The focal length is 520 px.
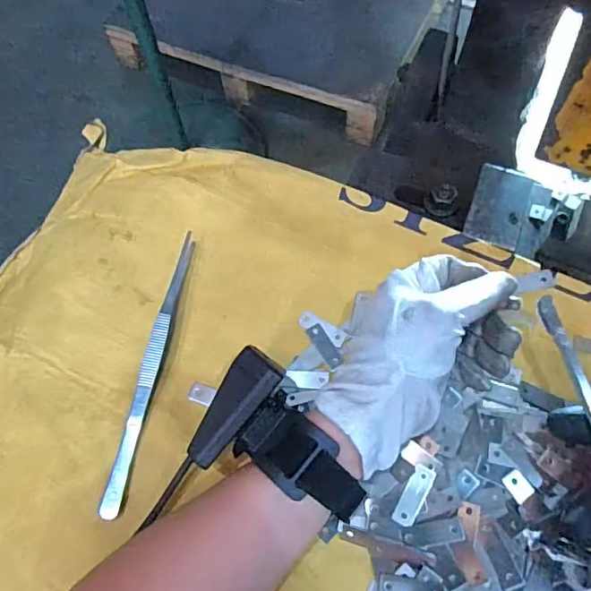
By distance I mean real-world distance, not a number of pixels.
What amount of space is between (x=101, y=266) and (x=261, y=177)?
5.46 inches

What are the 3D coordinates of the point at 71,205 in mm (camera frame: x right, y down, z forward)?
(-175, -70, 410)

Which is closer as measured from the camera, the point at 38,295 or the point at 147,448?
the point at 147,448

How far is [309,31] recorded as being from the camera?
127.0 centimetres

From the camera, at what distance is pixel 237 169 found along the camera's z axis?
1.366 ft

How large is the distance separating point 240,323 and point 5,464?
173 millimetres

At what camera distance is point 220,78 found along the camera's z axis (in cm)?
130.2

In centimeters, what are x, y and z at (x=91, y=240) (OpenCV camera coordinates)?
(-14.9, -4.0, 38.4)

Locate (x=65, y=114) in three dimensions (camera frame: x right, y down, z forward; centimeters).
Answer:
(-59.4, -46.9, 135.7)

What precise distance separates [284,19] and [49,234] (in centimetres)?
110.3

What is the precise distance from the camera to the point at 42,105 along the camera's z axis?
132.0 centimetres

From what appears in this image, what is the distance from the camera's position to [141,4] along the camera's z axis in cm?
90.0

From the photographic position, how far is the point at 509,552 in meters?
0.294

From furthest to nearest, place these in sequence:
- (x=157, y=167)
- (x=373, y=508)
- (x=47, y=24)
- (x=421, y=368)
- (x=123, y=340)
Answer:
(x=47, y=24)
(x=157, y=167)
(x=123, y=340)
(x=373, y=508)
(x=421, y=368)

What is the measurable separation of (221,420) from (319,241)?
16.4 centimetres

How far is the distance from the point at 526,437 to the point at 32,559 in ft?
0.999

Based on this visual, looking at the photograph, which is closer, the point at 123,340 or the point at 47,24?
the point at 123,340

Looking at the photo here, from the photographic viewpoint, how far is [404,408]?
0.274 m

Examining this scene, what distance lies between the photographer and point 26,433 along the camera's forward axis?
331 millimetres

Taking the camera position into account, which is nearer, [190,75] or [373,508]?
[373,508]

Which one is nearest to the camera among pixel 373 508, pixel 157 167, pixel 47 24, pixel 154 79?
pixel 373 508

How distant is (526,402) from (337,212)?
188 mm

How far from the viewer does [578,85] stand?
207 mm
